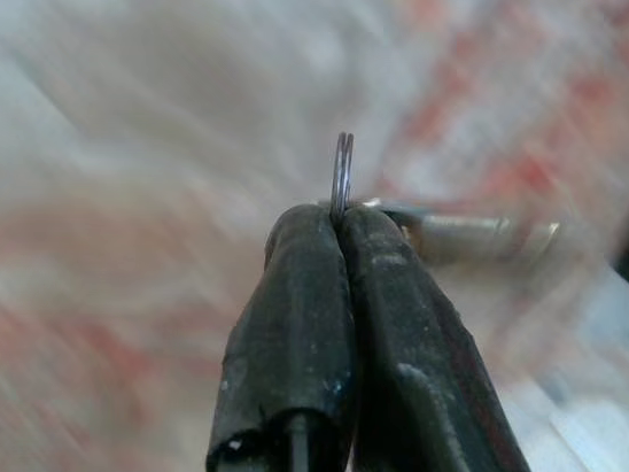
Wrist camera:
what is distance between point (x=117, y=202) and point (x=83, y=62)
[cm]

Approximately 7.4 cm.

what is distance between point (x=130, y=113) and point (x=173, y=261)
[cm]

Approximately 9.8 cm.

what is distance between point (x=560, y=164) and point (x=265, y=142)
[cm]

Approximately 29.1 cm.

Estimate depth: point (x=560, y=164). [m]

Approximately 0.415 m.

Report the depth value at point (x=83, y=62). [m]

Approximately 0.198 m.

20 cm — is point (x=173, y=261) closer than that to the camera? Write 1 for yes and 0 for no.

0

